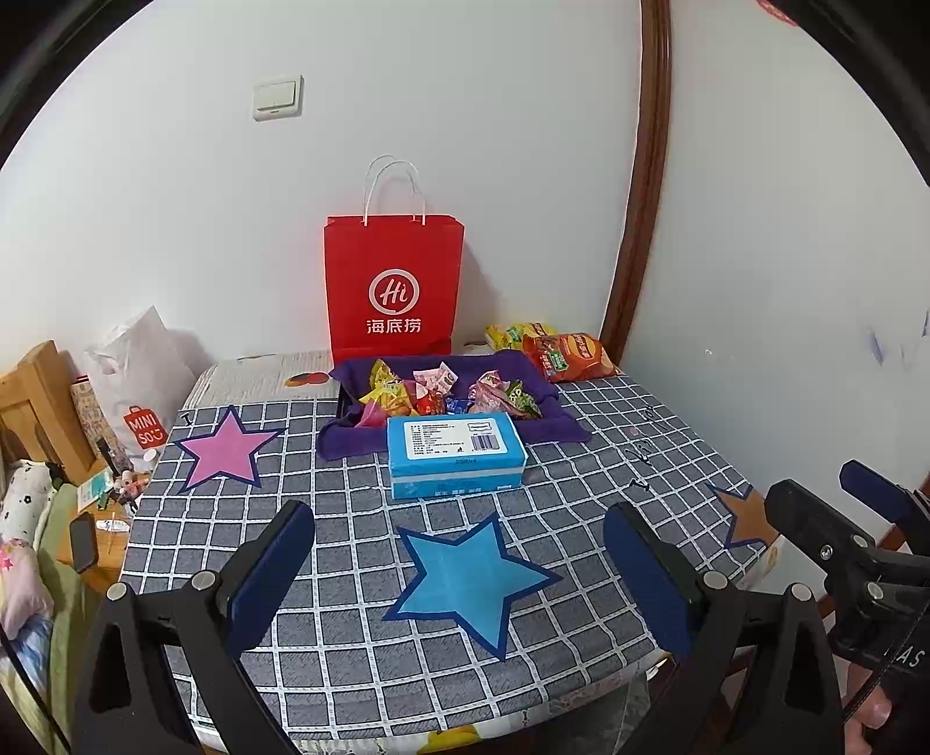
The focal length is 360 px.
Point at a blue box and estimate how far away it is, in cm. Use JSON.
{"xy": [447, 455], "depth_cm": 39.1}
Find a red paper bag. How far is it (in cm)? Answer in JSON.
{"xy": [392, 268], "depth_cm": 54.4}
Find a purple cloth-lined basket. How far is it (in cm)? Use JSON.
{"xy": [340, 439], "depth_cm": 44.2}
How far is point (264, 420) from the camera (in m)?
0.492
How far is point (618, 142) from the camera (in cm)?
60.4
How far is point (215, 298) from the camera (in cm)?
56.8
